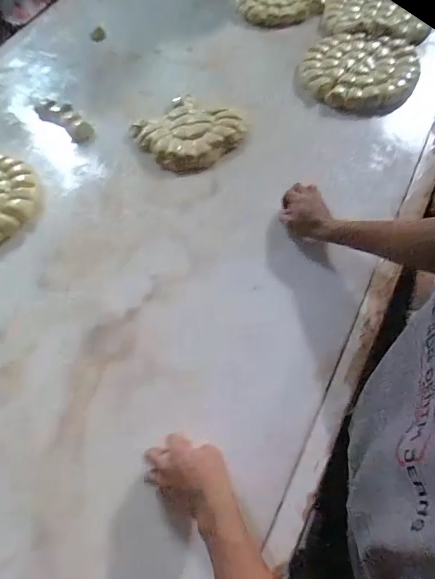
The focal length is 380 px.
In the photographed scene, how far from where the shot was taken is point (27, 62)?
3.364 feet

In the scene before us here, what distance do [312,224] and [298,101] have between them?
0.344 metres

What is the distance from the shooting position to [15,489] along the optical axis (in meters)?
0.525

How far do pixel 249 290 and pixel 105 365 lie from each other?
0.874 feet

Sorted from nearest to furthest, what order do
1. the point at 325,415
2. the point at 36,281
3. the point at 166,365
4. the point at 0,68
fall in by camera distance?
the point at 325,415 < the point at 166,365 < the point at 36,281 < the point at 0,68

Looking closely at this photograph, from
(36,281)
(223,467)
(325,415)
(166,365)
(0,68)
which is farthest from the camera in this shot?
(0,68)

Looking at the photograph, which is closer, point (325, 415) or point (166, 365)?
point (325, 415)

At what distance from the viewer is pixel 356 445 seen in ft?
1.532

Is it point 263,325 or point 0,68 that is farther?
point 0,68

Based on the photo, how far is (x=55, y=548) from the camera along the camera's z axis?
501mm

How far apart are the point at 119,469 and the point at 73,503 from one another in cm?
7.1

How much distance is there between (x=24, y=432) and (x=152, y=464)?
0.199m

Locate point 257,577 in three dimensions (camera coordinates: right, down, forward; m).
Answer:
(0.037, 0.267, 0.354)

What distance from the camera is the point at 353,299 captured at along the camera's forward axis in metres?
0.632

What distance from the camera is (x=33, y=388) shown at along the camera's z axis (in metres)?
0.572

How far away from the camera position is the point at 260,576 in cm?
35.4

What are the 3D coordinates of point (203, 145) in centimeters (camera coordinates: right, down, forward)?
(-3.0, -30.5, 80.8)

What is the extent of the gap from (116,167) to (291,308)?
1.532 ft

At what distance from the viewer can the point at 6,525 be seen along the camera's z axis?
508 mm

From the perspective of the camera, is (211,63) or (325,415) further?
(211,63)

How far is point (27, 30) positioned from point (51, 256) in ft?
2.508

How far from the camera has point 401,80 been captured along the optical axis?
2.861 feet

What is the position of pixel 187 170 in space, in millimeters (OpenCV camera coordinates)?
(-64, -252, 806)
